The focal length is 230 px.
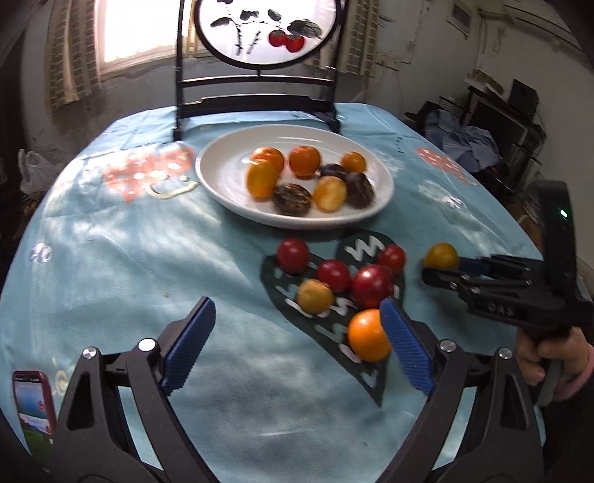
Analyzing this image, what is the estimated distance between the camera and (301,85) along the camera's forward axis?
0.967 metres

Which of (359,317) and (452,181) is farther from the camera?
(452,181)

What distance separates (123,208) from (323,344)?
0.883 feet

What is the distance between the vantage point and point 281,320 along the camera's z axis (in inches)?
6.74

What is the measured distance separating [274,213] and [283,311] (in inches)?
4.18

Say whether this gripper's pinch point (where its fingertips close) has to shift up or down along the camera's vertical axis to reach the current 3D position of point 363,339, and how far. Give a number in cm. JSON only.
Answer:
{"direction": "down", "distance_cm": 3.6}

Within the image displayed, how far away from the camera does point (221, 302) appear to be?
17.3cm

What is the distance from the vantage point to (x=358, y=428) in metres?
0.112

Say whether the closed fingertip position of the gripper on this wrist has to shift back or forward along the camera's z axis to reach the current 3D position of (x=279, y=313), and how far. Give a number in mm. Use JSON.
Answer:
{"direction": "forward", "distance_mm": 45}

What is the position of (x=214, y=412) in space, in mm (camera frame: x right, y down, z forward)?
(-56, 119, 112)

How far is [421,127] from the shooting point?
102.7 centimetres

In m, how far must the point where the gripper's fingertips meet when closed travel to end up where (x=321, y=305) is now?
0.044

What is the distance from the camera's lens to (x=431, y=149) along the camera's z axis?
469 mm

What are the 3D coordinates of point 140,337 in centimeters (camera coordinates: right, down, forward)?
(-12.3, 8.0, 13.5)

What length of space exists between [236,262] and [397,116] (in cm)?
142.8

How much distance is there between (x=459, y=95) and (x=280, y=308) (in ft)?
5.995

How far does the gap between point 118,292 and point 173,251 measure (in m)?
0.069

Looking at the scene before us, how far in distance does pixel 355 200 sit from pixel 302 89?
99.7 cm

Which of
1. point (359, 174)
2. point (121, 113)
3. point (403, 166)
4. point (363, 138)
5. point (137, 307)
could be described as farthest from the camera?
point (121, 113)

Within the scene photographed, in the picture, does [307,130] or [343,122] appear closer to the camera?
[307,130]

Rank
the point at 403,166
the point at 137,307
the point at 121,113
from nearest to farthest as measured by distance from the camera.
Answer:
1. the point at 137,307
2. the point at 403,166
3. the point at 121,113

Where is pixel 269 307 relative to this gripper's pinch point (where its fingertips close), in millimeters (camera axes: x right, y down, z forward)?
(-22, 23, 46)

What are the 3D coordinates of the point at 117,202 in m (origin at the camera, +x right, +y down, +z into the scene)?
(-0.232, -0.043, 0.225)

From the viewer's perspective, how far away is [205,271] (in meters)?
0.187

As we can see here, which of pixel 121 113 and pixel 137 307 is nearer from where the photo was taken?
pixel 137 307

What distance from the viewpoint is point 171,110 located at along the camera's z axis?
49.8cm

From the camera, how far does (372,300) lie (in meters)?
0.164
